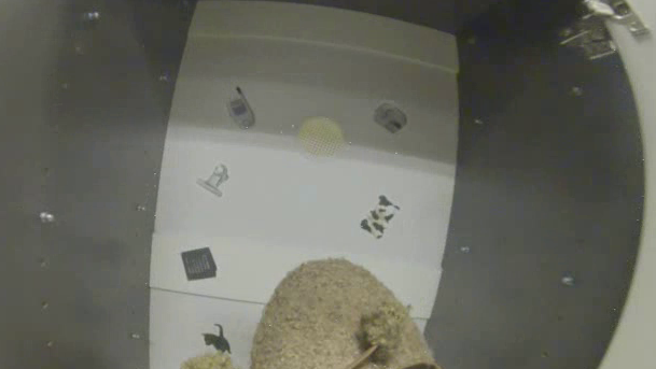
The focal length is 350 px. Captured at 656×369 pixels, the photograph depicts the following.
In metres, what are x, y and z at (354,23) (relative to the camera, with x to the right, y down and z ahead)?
(0.045, -0.236, 0.392)

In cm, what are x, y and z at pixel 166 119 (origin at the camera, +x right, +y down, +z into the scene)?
(-16.8, -8.7, 34.2)

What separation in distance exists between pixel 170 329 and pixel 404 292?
0.28 meters

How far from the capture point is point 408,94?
1.294 feet

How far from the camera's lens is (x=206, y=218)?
0.35 metres

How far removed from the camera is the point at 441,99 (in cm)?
39.9

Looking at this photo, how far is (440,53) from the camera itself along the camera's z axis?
0.40m

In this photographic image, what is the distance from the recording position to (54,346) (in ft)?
0.51

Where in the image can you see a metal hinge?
(603, 14)

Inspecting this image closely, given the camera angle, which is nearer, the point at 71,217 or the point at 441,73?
the point at 71,217

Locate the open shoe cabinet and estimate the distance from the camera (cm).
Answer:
[43, 213], 15.7 cm

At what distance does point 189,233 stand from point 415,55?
1.198ft

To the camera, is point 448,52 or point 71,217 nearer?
point 71,217

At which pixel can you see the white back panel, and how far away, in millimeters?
(302, 181), 370 millimeters

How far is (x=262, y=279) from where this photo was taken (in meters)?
0.35

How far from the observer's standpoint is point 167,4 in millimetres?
282

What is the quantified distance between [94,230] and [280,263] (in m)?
0.20

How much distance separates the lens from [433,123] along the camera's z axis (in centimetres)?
39.6

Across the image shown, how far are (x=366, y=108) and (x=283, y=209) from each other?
16.1 centimetres
